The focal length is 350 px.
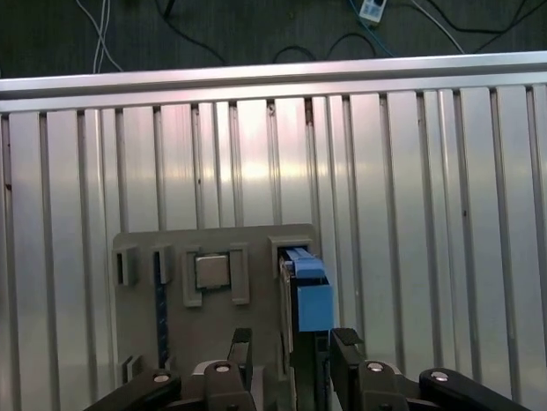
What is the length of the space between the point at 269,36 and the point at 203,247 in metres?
1.077

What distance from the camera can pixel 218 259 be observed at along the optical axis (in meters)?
0.345

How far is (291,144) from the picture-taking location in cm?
36.9

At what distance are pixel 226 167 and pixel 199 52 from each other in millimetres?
1004

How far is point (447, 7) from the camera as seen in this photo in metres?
1.252

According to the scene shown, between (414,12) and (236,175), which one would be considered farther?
(414,12)

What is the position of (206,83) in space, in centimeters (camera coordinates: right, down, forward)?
(-7.1, -13.0, 37.2)

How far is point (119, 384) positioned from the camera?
1.063 feet

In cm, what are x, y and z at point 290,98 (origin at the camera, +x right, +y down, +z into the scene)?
(1.8, -11.3, 37.1)

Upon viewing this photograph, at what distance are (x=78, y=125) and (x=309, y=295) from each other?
311mm

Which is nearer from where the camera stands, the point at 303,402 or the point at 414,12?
the point at 303,402

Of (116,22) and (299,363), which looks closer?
(299,363)

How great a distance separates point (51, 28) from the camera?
1217 mm

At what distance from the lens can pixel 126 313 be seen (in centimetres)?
34.9

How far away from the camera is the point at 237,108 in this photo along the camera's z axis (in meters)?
0.368

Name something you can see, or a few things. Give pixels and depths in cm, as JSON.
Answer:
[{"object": "chip", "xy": [212, 272], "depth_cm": 34.4}, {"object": "disk", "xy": [307, 294], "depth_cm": 20.3}, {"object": "holder", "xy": [211, 347], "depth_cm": 35.0}]

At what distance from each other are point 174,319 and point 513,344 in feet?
1.167

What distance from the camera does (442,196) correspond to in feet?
1.221
